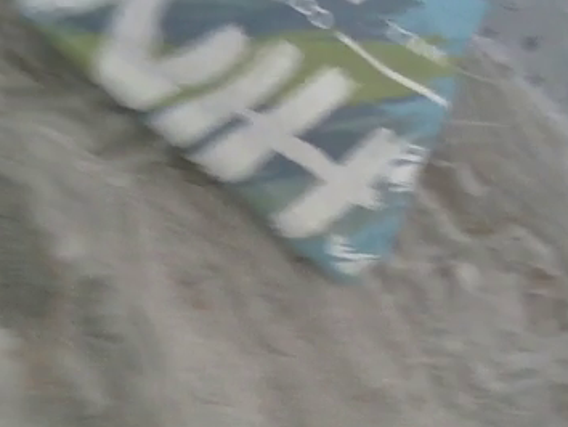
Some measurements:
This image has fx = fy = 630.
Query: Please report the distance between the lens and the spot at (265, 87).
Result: 0.338 m.
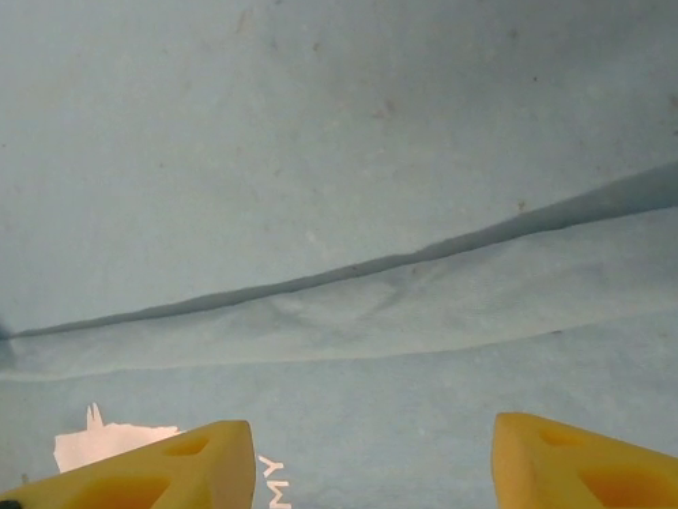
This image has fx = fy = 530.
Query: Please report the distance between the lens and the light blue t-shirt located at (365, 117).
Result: 0.167 m.
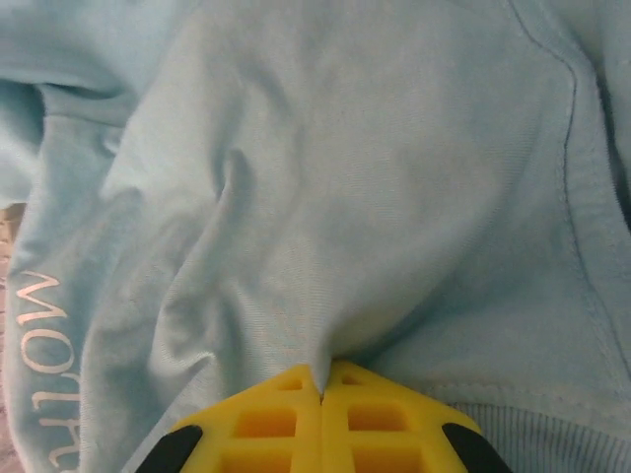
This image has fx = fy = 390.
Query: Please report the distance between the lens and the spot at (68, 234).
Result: 0.134 m.
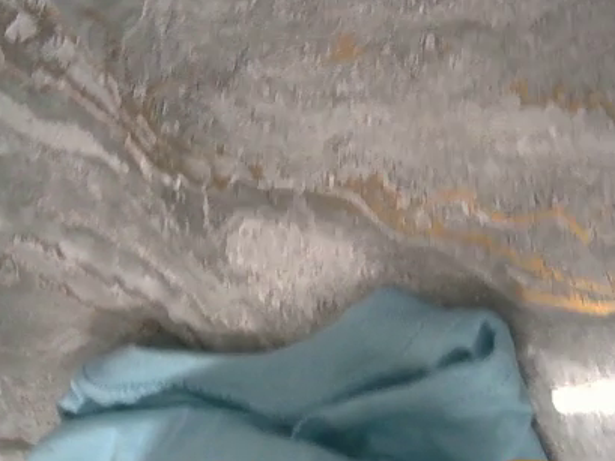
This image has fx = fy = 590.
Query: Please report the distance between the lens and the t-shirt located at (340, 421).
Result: 0.182 m.
